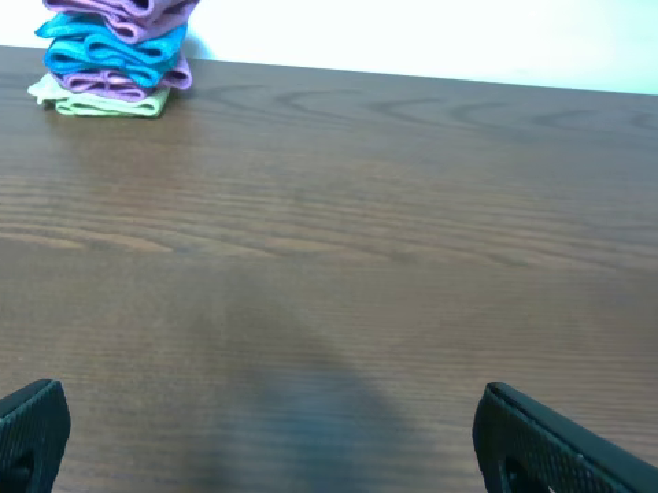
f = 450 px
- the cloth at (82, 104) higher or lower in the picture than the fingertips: higher
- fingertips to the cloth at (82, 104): 42.5cm
